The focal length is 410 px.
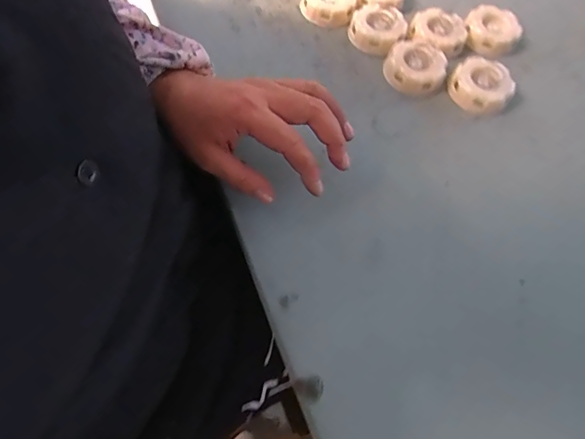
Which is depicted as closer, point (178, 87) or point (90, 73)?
point (90, 73)

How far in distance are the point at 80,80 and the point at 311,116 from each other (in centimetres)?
15.9

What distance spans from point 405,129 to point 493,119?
0.317 feet

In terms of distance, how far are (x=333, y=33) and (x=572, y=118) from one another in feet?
0.851

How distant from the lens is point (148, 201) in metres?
0.239

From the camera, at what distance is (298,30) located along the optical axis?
0.453 meters

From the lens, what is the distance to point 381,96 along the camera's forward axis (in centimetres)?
42.0

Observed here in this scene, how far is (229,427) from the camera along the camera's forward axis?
361 millimetres

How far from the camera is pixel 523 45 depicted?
0.467m

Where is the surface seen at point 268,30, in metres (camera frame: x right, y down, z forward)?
(-0.026, -0.210, 0.453)

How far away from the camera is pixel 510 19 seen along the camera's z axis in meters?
0.462

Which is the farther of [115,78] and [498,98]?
[498,98]

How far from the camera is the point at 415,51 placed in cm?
42.4

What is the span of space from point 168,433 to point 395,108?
355 mm

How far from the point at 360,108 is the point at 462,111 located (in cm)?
10.3

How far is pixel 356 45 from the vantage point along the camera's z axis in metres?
0.449

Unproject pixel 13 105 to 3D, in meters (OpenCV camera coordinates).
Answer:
(-0.119, -0.048, 0.174)

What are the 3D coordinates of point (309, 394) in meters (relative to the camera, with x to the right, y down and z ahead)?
(0.011, 0.121, 0.282)

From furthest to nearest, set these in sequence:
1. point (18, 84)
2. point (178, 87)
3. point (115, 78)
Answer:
point (178, 87) → point (115, 78) → point (18, 84)

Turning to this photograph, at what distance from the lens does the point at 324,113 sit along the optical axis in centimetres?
31.0

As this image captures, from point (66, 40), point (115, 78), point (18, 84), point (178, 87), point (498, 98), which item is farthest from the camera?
point (498, 98)

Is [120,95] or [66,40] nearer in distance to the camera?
[66,40]

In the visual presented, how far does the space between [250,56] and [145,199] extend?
262mm
